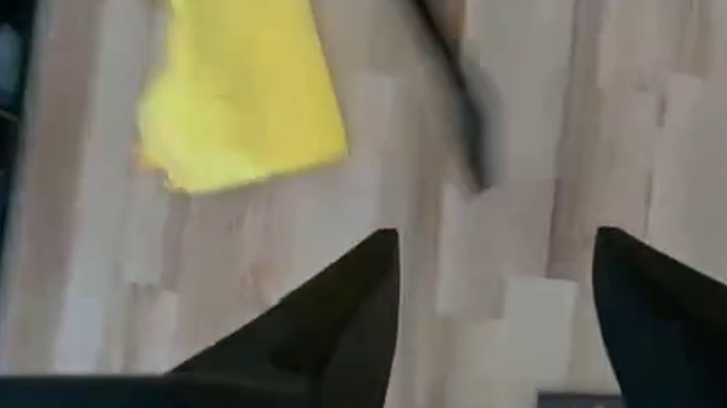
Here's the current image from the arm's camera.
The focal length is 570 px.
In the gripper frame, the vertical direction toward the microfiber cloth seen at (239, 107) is down.
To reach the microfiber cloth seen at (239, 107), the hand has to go left.
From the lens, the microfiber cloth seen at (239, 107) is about 0.37 metres away.
